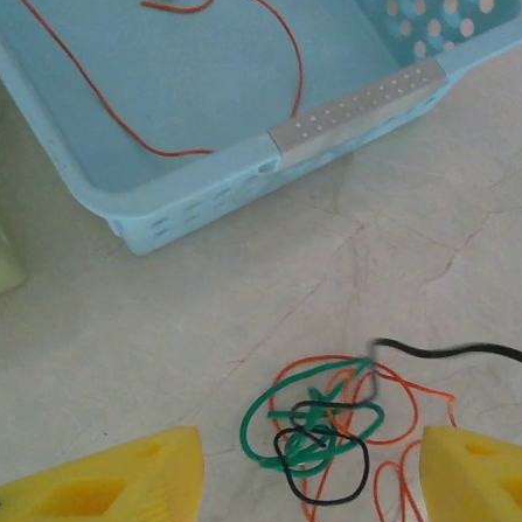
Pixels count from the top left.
right or left: which way should the blue plastic basket @ <209, 77> be moved, in this photo, to come into line with the gripper?
[1] right [2] left
1
For the gripper to back away from the blue plastic basket @ <209, 77>, is the correct image-space direction up or down?
[1] down [2] up
1
If we drive the gripper forward 0.33 metres, do the fingertips go past the point where they'd be even with the blue plastic basket @ <209, 77>?
[1] No [2] Yes
2
